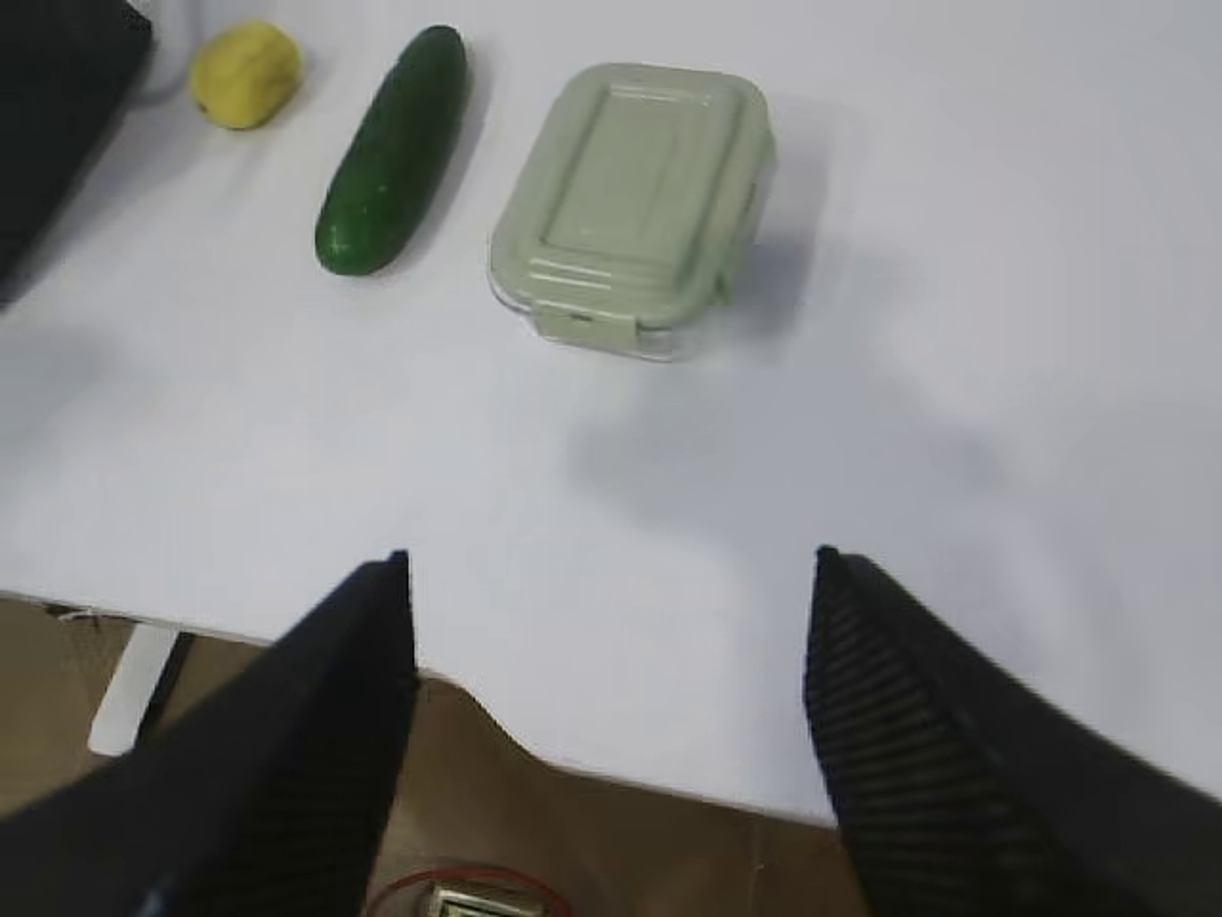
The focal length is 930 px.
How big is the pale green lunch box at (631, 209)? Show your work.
Real size ≈ 13.6 cm
Edges: (583, 344), (682, 72)
Size in the image = sqrt((682 - 583)^2 + (344 - 72)^2) = 289 px
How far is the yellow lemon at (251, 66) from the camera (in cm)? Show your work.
Real size ≈ 6.2 cm
Edges: (205, 113), (283, 35)
Size in the image = sqrt((283 - 205)^2 + (113 - 35)^2) = 110 px
Depth = focal length * real size / size in the image = 930 * 6.2 / 110 = 52.4 cm
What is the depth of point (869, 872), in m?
0.100
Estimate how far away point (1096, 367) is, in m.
0.400
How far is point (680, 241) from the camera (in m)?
0.386
